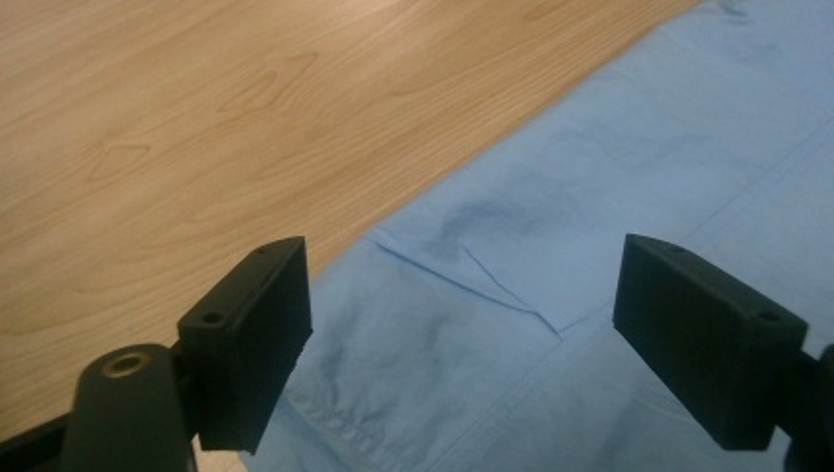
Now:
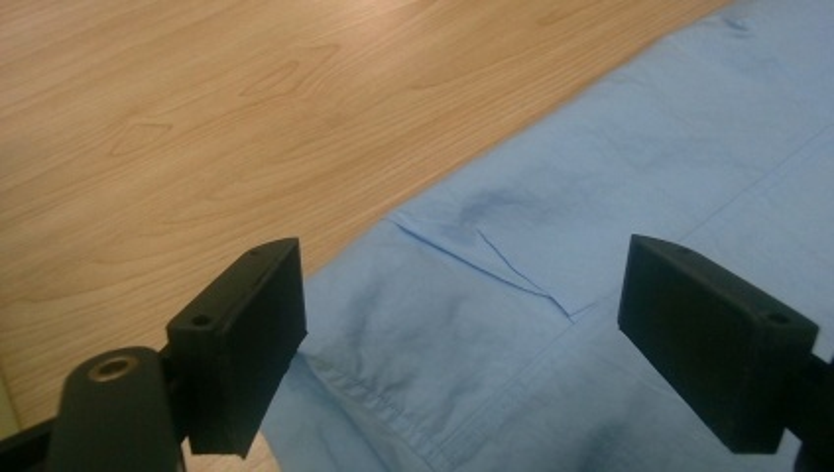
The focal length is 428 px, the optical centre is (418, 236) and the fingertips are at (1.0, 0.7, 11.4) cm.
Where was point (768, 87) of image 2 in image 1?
[768, 76]
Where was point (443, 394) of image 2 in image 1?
[424, 422]
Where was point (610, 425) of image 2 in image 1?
[602, 449]
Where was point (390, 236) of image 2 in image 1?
[368, 256]
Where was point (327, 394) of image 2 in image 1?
[306, 425]
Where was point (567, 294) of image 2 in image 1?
[555, 309]
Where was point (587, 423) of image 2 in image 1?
[576, 448]
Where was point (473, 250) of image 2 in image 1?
[456, 267]
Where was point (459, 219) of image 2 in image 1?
[440, 234]
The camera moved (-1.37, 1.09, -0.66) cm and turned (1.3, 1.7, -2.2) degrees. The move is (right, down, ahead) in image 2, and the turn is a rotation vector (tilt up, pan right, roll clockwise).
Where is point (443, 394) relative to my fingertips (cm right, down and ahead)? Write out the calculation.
Match in image 1: (424, 422)
Lens distortion: small
With the camera's turn undone = (424, 422) rotated by (-1.3, -1.7, 2.2) degrees = (404, 434)
Disparity in y = 434 - 394 = 40 px
Pixels from centre = 434 - 236 = 198 px
Depth = (focal length * move down - pixels from centre * move ahead) / disparity = (428 * 1.09 - 198 * (-0.66)) / 40 = (466.52 - (-130.68)) / 40 = 597.2 / 40 = 14.9 cm
Right of the camera = (x - centre x) * depth / focal length = (443 - 418) * 14.9 / 428 = 0.9 cm
Down from the camera = (y - centre y) * depth / focal length = (394 - 236) * 14.9 / 428 = 5.5 cm
From the fingertips = (right, down, depth) - fingertips = (0.9, 5.5, 14.9) - (1.0, 0.7, 11.4) = (-0.1, 4.8, 3.5) cm
Would closing now pinch that exact spot? no
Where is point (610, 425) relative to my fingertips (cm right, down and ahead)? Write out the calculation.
Match in image 1: (602, 449)
Lens distortion: small
With the camera's turn undone = (602, 449) rotated by (-1.3, -1.7, 2.2) degrees = (581, 465)
Disparity in y = 465 - 425 = 40 px
Pixels from centre = 465 - 236 = 229 px
Depth = (focal length * move down - pixels from centre * move ahead) / disparity = (428 * 1.09 - 229 * (-0.66)) / 40 = (466.52 - (-151.14)) / 40 = 617.66 / 40 = 15.4 cm
Right of the camera = (x - centre x) * depth / focal length = (610 - 418) * 15.4 / 428 = 6.9 cm
Down from the camera = (y - centre y) * depth / focal length = (425 - 236) * 15.4 / 428 = 6.8 cm
From the fingertips = (right, down, depth) - fingertips = (6.9, 6.8, 15.4) - (1.0, 0.7, 11.4) = (5.9, 6.1, 4.0) cm
Would closing now pinch that exact spot? no
